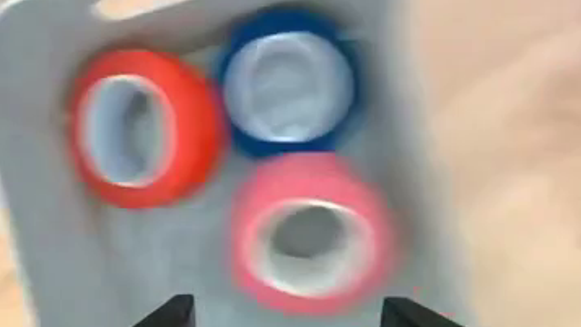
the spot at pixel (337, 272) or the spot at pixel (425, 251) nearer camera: the spot at pixel (337, 272)
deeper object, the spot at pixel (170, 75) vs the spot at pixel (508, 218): the spot at pixel (508, 218)
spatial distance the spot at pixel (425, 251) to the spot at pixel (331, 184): 3 inches
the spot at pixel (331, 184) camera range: 8 inches
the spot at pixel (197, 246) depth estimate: 9 inches
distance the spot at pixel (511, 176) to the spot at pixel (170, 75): 6 inches
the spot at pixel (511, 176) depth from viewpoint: 9 inches
